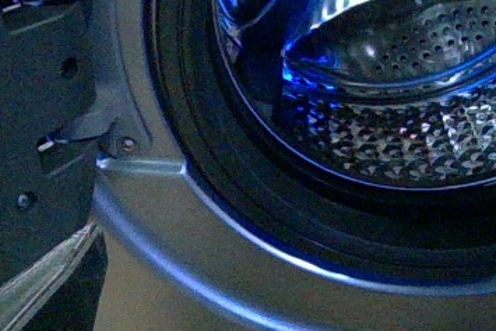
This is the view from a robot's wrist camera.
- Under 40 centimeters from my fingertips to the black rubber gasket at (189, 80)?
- Yes
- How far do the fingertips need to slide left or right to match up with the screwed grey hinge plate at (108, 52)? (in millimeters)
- Left by 109 millimeters
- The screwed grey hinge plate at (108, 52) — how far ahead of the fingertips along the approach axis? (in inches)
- 9.3 inches
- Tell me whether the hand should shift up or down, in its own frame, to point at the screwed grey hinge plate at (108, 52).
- Down
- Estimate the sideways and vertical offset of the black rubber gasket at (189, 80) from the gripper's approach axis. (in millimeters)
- Left by 63 millimeters / down by 74 millimeters
